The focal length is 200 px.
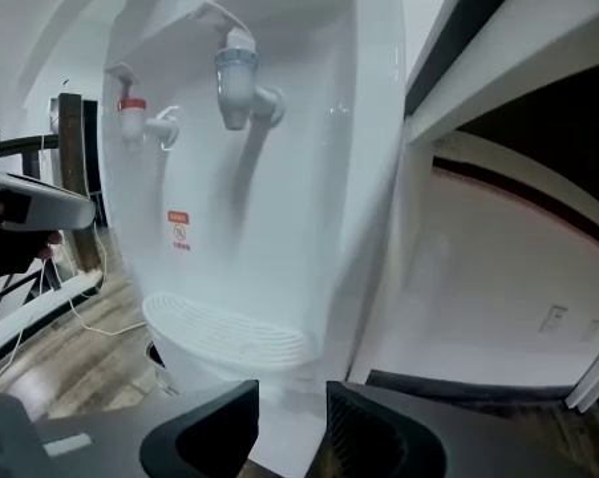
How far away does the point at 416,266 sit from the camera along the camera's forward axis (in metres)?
0.404

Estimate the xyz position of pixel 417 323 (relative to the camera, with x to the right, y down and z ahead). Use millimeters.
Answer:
(307, 204, 441)

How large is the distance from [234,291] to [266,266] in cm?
4.9

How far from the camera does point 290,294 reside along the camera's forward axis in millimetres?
172

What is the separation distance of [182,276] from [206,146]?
143 millimetres

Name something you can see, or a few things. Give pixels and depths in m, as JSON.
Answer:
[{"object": "drip tray", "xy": [218, 333], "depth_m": 0.175}]

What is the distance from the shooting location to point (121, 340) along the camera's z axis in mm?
599

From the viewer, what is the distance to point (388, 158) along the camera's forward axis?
0.338ft

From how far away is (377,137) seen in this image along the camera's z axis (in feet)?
0.335

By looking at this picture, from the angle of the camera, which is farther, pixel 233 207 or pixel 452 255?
pixel 452 255

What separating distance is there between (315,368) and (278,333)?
0.051 meters

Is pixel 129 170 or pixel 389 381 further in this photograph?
pixel 389 381

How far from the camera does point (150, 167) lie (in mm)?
182

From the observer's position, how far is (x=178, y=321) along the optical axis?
18.4 centimetres

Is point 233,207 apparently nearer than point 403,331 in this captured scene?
Yes

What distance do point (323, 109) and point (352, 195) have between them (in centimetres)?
6.5

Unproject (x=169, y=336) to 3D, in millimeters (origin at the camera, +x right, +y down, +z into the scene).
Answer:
(-132, 93, 162)

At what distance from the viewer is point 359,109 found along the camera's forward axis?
10.2 centimetres
